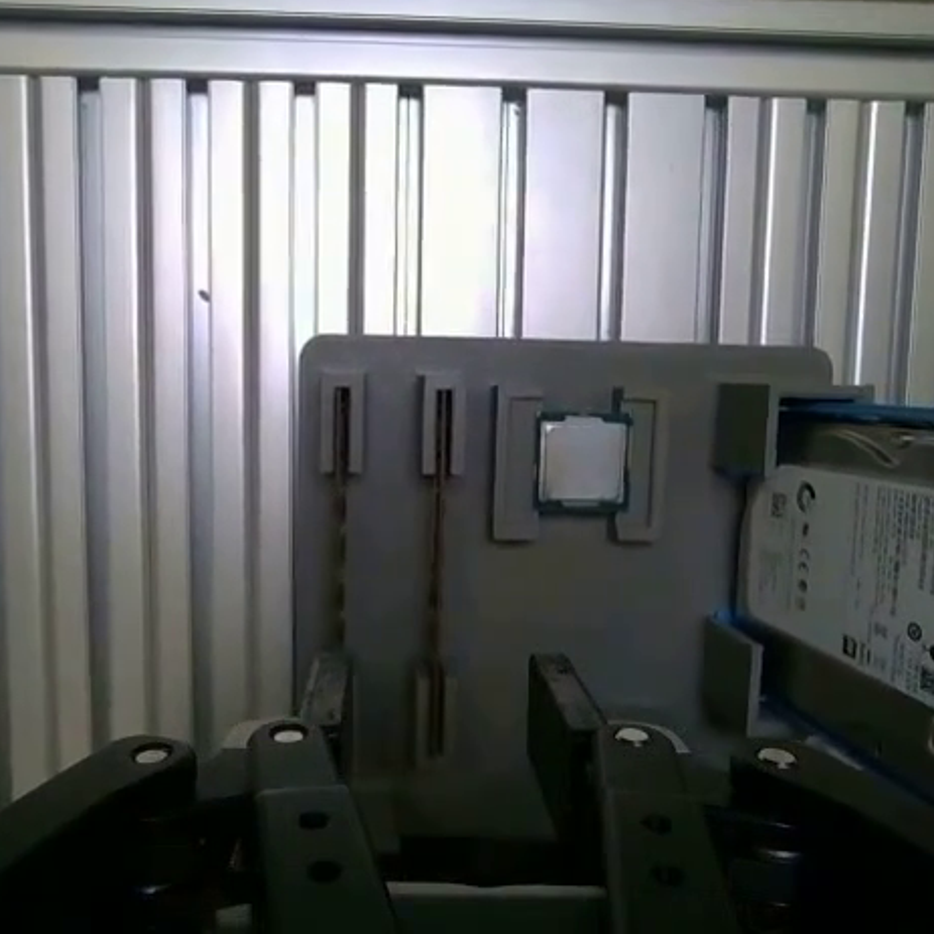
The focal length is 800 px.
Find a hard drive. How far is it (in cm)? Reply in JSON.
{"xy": [880, 590], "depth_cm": 23.0}
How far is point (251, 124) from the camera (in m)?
0.296
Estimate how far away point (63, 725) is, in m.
0.314
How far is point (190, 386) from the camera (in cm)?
30.4
